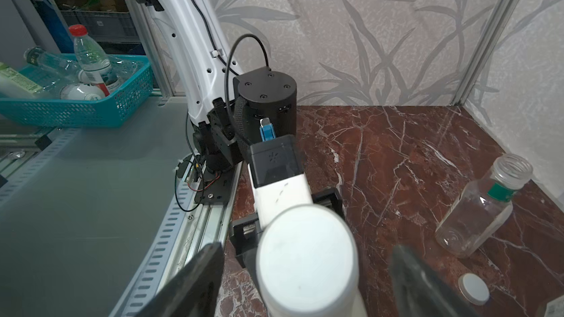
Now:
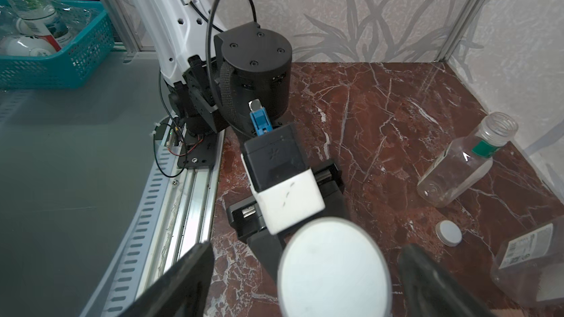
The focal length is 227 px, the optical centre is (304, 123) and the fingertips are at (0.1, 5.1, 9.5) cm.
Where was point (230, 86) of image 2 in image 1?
[243, 115]
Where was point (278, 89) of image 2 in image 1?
[284, 119]
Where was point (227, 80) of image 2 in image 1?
[241, 110]
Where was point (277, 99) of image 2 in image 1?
[284, 129]
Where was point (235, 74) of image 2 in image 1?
[248, 105]
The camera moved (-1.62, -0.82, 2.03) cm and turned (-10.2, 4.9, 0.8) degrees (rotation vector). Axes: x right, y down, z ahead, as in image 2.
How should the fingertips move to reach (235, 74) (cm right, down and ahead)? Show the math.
In image 1: (248, 105)
Lens distortion: small, but non-square pixels can throw off triangulation
Depth by eye ≈ 18.5 cm
Right of the camera ≈ -5.6 cm
Down from the camera ≈ -3.8 cm
From the fingertips = (right, down, depth) − fingertips = (-5.6, -3.8, 18.5) − (0.1, 5.1, 9.5) = (-5.7, -8.9, 9.0) cm
If I closed now, would that point be between the fingertips? no
